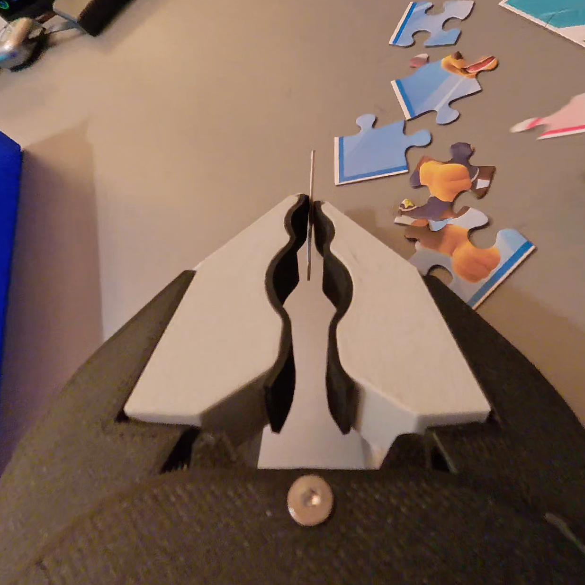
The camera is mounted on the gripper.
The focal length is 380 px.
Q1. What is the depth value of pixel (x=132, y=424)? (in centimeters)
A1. 6.9 cm.

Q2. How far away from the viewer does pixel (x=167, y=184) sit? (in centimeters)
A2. 24.6 cm.

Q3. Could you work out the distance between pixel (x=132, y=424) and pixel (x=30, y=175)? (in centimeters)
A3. 33.2 cm.

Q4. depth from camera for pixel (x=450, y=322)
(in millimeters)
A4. 82 mm.

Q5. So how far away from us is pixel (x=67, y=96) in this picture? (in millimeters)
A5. 338 mm.

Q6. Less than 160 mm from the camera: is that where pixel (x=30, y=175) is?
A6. No.

